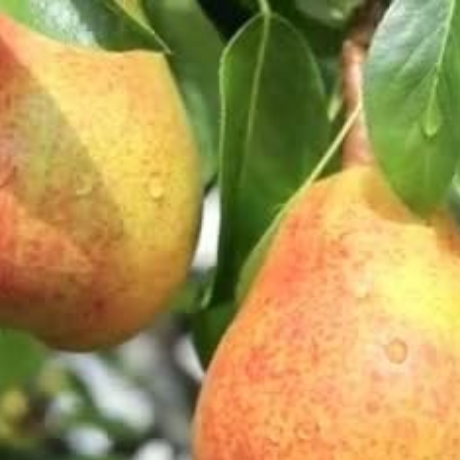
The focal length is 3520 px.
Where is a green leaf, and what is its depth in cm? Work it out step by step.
Pixel: (265, 136)
Edge pixels: (230, 300), (284, 22)
Size in the image = sqrt((284 - 230)**2 + (300 - 22)**2) = 283 px
Physical size ~ 6.1 cm
Depth = focal length * physical size / size in the image = 3520 * 6.1 / 283 = 75.9 cm
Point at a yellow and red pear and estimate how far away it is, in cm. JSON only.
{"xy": [378, 414], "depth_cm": 68.6}
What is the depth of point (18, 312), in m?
0.74
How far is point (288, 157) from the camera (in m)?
0.76
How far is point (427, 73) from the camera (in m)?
0.70
